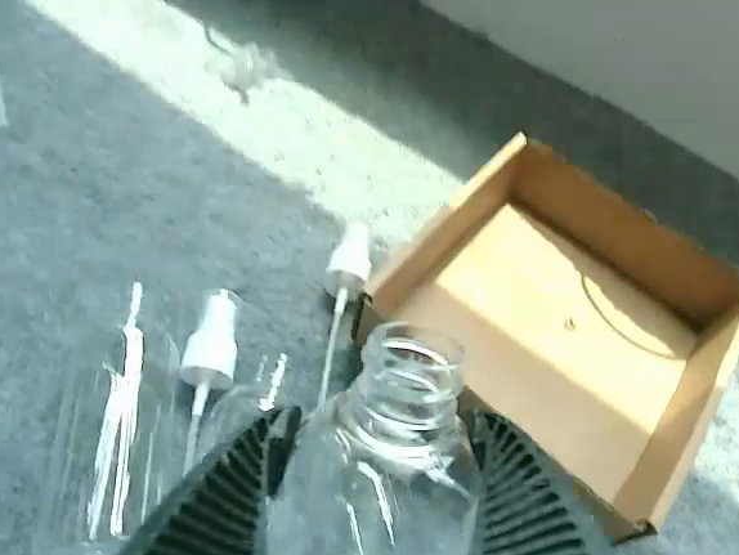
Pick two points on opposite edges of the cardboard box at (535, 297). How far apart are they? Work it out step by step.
Real size ≈ 15.7 cm
Edge pixels: (432, 219), (707, 427)
Size in the image = sqrt((707 - 432)^2 + (427 - 219)^2) = 345 px
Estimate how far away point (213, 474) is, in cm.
9.7
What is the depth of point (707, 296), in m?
0.326
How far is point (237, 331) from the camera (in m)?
0.283
